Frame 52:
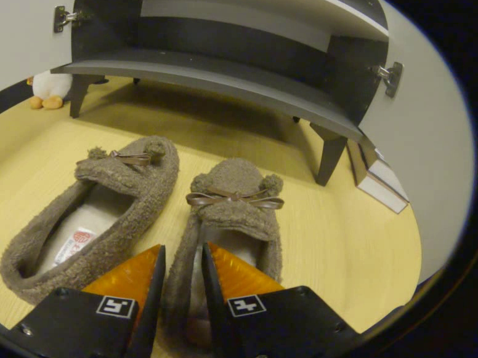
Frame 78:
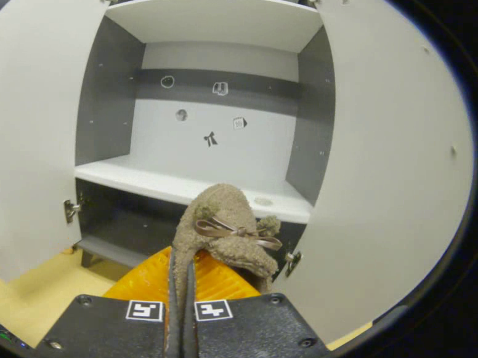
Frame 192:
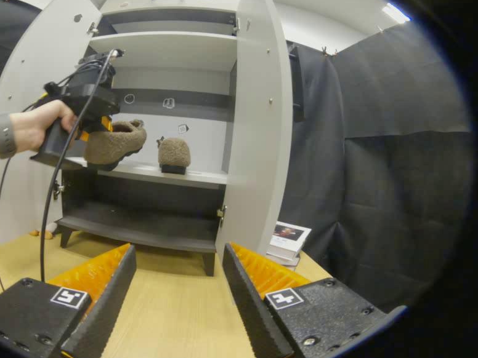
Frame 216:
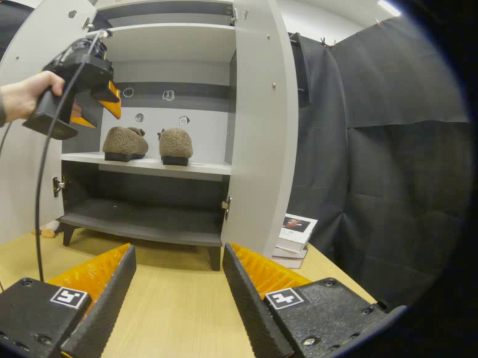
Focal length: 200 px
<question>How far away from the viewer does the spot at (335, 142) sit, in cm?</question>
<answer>That's 106.9 centimeters.</answer>
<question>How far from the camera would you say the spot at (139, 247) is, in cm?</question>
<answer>Close to 52.0 centimeters.</answer>
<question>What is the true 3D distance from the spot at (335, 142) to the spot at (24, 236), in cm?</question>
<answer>154.2 centimeters</answer>
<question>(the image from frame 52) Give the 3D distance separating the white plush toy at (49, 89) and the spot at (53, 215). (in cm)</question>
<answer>It's about 38.6 centimeters.</answer>
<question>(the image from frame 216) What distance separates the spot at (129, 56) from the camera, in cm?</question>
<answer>Its depth is about 52.2 centimeters.</answer>
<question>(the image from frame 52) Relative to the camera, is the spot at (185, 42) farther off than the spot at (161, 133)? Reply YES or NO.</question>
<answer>YES</answer>
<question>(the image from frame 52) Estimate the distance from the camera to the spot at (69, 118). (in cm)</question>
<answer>It's roughly 25.3 centimeters from the lens.</answer>
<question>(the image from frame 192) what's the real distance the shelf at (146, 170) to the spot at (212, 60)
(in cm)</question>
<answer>Around 50.1 centimeters.</answer>
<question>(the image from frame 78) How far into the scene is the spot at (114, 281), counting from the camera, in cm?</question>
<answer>Roughly 36.6 centimeters from the viewpoint.</answer>
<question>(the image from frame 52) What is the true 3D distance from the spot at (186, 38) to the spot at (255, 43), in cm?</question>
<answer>Straight line: 16.6 centimeters.</answer>
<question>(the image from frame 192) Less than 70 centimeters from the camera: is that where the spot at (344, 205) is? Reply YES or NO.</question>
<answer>NO</answer>
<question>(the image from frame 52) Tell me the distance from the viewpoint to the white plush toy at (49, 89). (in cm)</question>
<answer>Around 22.8 centimeters.</answer>
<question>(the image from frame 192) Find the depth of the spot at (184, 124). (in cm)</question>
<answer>About 69.6 centimeters.</answer>
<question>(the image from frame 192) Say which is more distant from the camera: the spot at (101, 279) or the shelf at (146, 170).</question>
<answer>The shelf at (146, 170) sits farther back.</answer>
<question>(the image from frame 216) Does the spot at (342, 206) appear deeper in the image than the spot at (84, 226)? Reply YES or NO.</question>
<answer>YES</answer>
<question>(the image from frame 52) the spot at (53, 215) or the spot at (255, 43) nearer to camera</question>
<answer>The spot at (53, 215) is the nearer one.</answer>
